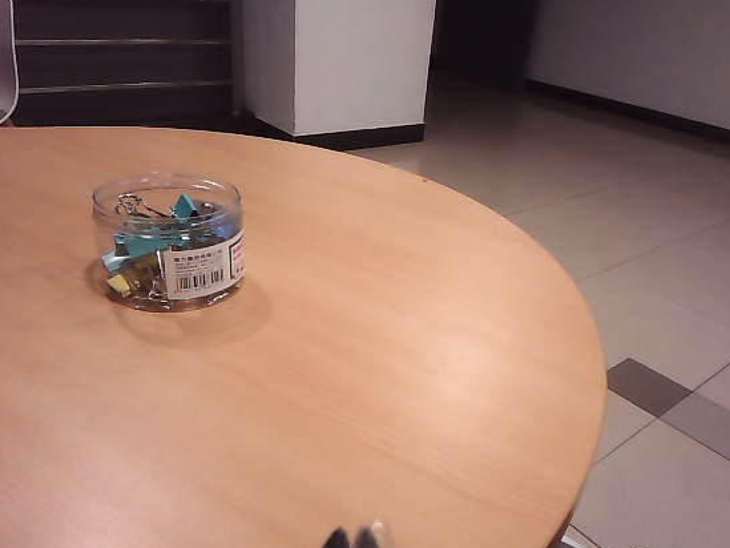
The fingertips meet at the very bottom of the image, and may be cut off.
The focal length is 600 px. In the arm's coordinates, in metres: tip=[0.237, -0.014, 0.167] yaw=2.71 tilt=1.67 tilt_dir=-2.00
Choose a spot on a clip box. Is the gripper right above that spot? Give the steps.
Clip box: at (169, 244)
Going straight down, the gripper lands: below the image
Offset right in the image ≈ -0.149 m
Offset up in the image ≈ 0.309 m
Image right, in the arm's axes = (cos(yaw), sin(yaw)) = (cos(2.71), sin(2.71)) = (-0.908, 0.418)
Image up, in the arm's axes = (-sin(yaw), cos(yaw)) = (-0.418, -0.908)
Move = offset right · image right + offset up · image up = -0.149 · (-0.908, 0.418) + 0.309 · (-0.418, -0.908) = (0.006, -0.343) m
Target = tip + move = (0.237, -0.014) + (0.006, -0.343) = (0.243, -0.357) m
Distance to move = √(0.006² + (-0.343)²) = 0.343 m
Lined up (within 0.02 m)? 0.343 ≥ 0.02, so no
